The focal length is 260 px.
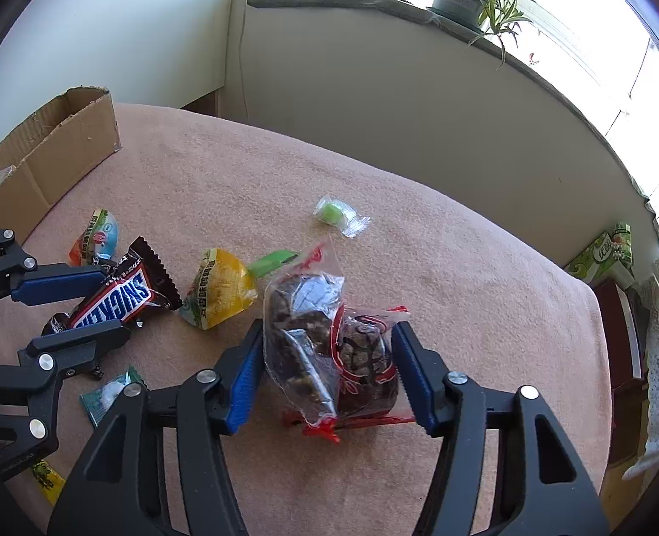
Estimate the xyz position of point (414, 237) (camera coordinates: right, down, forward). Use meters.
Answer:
(0.062, -0.022, 0.184)

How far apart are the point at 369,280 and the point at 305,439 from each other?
97mm

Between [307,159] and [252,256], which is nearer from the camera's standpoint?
[252,256]

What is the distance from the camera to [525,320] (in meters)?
0.166

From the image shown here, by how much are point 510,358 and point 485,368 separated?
2.9 cm

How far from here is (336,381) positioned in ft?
0.301

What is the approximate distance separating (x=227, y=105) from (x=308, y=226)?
0.654 m

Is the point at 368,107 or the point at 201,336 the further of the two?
the point at 368,107

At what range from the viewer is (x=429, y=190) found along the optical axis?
22.3 centimetres

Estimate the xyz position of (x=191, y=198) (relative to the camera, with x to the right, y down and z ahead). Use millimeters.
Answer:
(-98, -48, 162)

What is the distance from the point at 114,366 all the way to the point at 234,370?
84mm

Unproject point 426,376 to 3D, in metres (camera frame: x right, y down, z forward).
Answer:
(0.031, 0.035, 0.076)

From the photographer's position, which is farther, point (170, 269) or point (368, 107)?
point (368, 107)

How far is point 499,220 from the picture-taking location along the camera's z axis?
59.1cm

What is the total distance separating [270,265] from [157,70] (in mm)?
545

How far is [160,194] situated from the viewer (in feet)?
0.520

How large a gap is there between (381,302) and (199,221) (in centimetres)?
12.5

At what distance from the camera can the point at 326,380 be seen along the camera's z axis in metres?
0.090

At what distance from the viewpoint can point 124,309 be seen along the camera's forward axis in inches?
3.78

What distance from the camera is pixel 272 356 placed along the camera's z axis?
9.2cm

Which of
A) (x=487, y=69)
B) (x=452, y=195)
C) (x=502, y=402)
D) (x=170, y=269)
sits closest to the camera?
(x=502, y=402)

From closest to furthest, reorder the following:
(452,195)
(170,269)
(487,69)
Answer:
(170,269) → (487,69) → (452,195)

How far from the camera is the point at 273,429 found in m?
0.103
